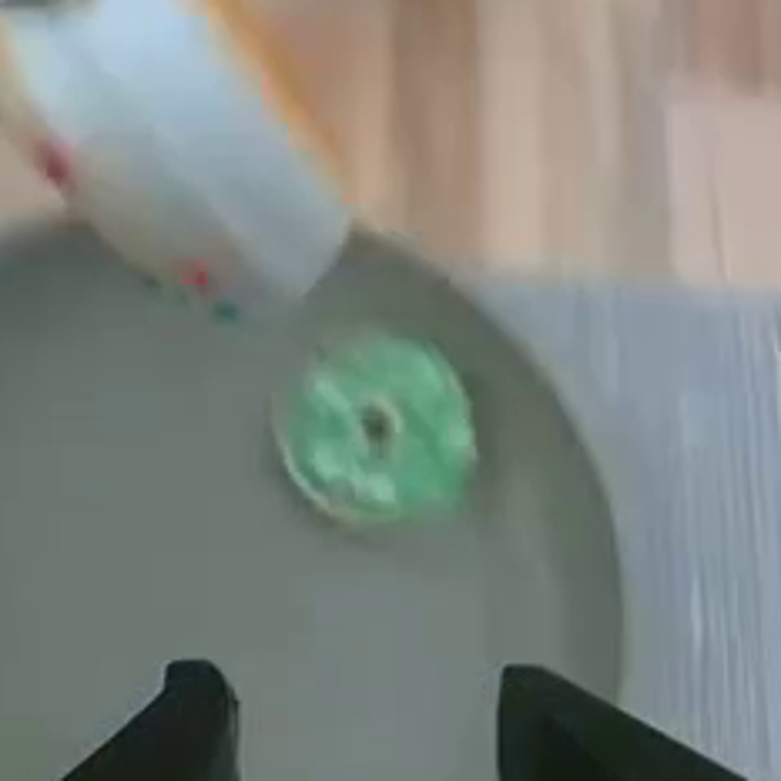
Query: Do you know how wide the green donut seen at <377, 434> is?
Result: 4.9 centimeters or so.
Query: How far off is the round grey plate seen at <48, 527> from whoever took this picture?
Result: It's roughly 26.6 centimeters from the lens.
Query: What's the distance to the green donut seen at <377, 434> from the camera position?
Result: The camera is 26.7 centimeters from the green donut seen at <377, 434>.
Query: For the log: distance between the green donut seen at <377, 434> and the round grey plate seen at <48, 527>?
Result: Close to 8.4 centimeters.
